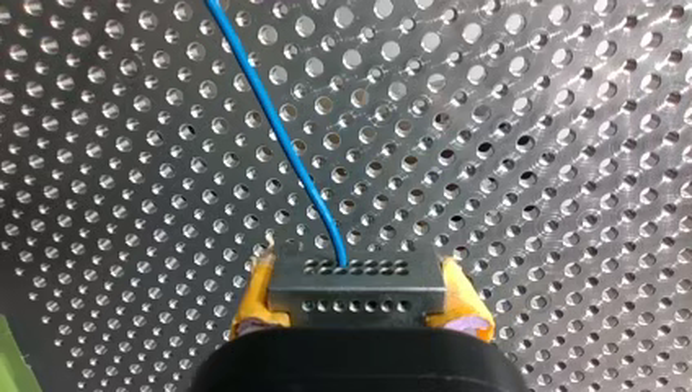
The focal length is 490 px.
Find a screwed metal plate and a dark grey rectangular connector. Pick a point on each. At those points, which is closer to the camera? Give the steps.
Screwed metal plate: at (488, 116), depth ≈ 25.5 cm
Dark grey rectangular connector: at (377, 293), depth ≈ 11.4 cm
Compare the depths: 11.4 < 25.5
Closer to the camera: dark grey rectangular connector
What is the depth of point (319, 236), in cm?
29.6
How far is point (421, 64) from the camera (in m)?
0.248
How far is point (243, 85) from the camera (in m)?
0.266
